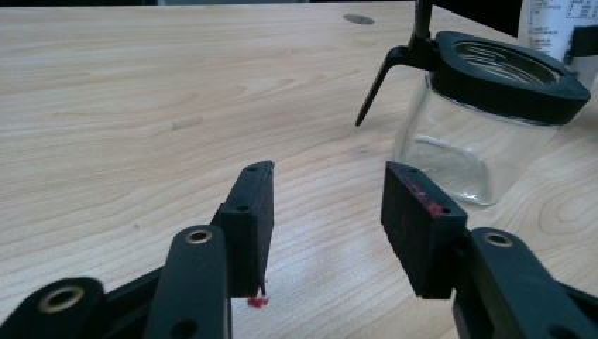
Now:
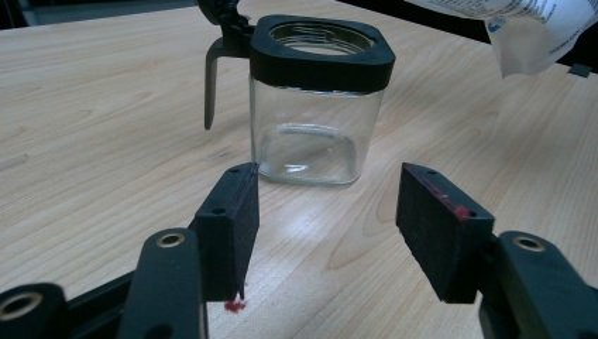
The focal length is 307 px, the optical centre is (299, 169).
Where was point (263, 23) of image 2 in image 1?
[442, 38]
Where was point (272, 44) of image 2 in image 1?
[463, 62]
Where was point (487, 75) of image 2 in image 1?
out of view
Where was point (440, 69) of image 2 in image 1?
hidden
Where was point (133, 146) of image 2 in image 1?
[283, 127]
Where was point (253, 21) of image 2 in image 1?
[376, 25]
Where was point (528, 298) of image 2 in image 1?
on the gripper
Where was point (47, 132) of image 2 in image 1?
[213, 100]
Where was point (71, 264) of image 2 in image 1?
hidden
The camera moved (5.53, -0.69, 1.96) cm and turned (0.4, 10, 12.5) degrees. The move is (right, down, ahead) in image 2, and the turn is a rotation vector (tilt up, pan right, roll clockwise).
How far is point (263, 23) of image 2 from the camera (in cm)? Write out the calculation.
Same point in image 1: (442, 38)
Lens distortion: small
With the camera's turn undone = (442, 38) rotated by (-0.4, -10, -12.5) degrees = (352, 27)
Shift in x = 352 − 263 = 89 px
Pixels from centre = 352 − 299 = 53 px
Depth = (focal length × move right − pixels from centre × move ahead) / shift = (307 × 5.53 − 53 × 1.96) / 89 = (1697.71 − 103.88) / 89 = 1593.83 / 89 = 17.9 cm
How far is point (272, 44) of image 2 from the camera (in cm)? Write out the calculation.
Same point in image 1: (463, 62)
Lens distortion: small
With the camera's turn undone = (463, 62) rotated by (-0.4, -10, -12.5) degrees = (375, 46)
Shift in x = 375 − 272 = 103 px
Pixels from centre = 375 − 299 = 76 px
Depth = (focal length × move right − pixels from centre × move ahead) / shift = (307 × 5.53 − 76 × 1.96) / 103 = (1697.71 − 148.96) / 103 = 1548.75 / 103 = 15.0 cm
